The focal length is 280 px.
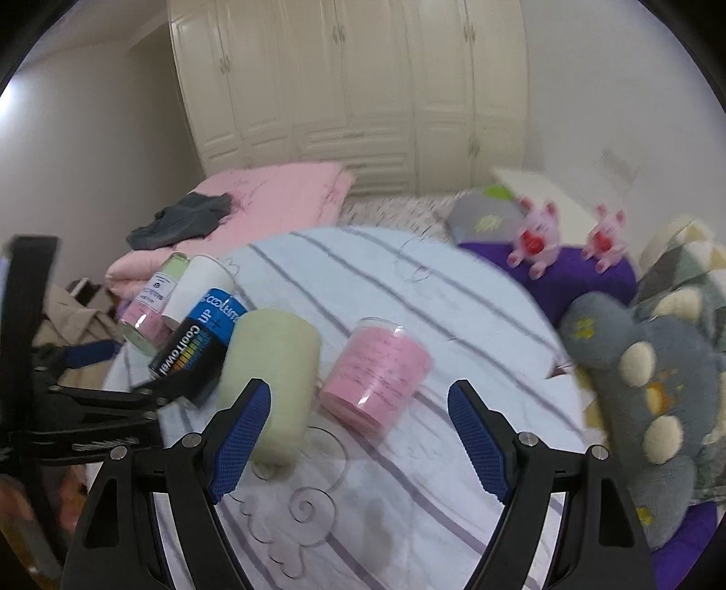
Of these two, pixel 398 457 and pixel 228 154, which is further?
pixel 228 154

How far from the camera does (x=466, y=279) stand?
0.306 meters

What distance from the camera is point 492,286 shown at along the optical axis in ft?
0.967

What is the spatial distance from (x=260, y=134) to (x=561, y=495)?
2156 millimetres

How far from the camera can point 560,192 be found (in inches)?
42.84

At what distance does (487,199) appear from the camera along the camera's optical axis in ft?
3.453

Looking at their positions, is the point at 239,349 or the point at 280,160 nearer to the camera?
the point at 239,349

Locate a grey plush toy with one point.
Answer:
[645, 377]

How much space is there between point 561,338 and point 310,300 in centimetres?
60.5

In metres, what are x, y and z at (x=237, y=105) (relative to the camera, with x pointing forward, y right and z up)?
(1.405, -0.832, 1.419)

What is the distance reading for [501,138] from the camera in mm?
1435

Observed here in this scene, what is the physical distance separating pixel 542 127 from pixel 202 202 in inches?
75.56

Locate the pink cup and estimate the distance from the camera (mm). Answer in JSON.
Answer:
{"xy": [377, 372], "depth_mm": 181}

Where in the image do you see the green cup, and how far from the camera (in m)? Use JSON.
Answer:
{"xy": [272, 372], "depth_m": 0.178}

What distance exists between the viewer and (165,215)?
36.40 inches

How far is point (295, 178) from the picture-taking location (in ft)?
3.847

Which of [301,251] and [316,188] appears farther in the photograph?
[316,188]

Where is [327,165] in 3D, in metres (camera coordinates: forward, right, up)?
(1.323, -0.161, 0.761)

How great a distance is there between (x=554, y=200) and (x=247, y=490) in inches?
58.36

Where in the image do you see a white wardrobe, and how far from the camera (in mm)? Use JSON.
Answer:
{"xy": [354, 91], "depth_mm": 1349}

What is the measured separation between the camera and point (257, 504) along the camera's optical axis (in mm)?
163
